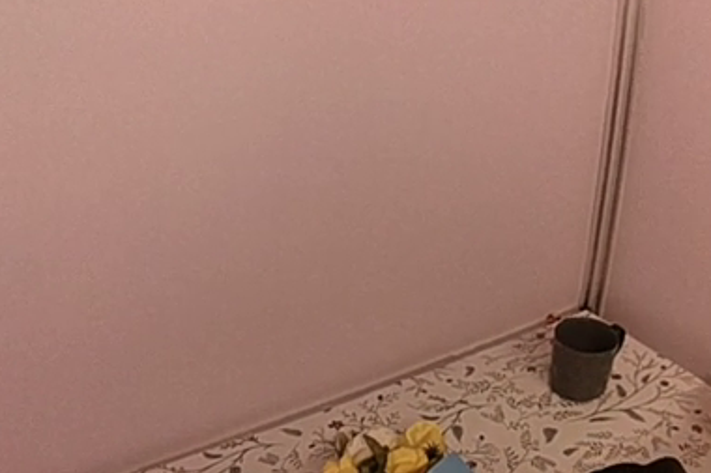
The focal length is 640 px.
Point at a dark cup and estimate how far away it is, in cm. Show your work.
Pixel: (586, 344)
Endpoints: (566, 396), (596, 317)
Size in the image = √((596 − 566)² + (396 − 317)²) = 85 px
Real size ≈ 11.9 cm
Distance = focal length × real size ÷ size in the image = 640 × 11.9 ÷ 85 = 89.6 cm
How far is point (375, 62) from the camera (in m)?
0.70
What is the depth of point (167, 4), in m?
0.54
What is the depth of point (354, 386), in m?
0.87
